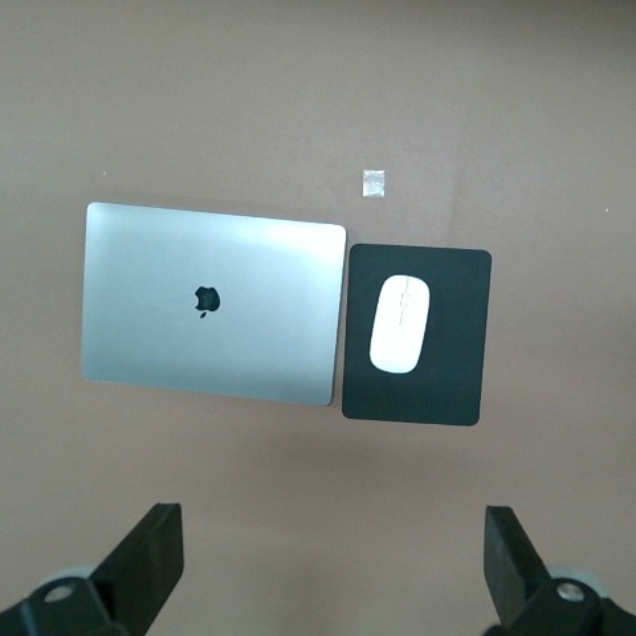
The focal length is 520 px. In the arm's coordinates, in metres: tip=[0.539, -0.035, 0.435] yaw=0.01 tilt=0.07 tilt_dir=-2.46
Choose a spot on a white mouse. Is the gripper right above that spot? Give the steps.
White mouse: pixel (399, 325)
Spot straight below the gripper: (379, 327)
Error right in the picture ≈ 0.024 m
Error up in the picture ≈ 0.002 m
Picture right, in the arm's axes = (cos(yaw), sin(yaw)) = (cos(0.01), sin(0.01)) = (1.000, 0.010)
Picture up, in the arm's axes = (-sin(yaw), cos(yaw)) = (-0.010, 1.000)
Move = error right * picture right + error up * picture up = 0.024 * (1.000, 0.010) + 0.002 * (-0.010, 1.000) = (0.024, 0.002) m
New position = tip + move = (0.539, -0.035) + (0.024, 0.002) = (0.563, -0.033) m
Length of the move = sqrt(0.024^2 + 0.002^2) = 0.024 m
Lined up (within 0.02 m)? 0.024 >= 0.02, so no
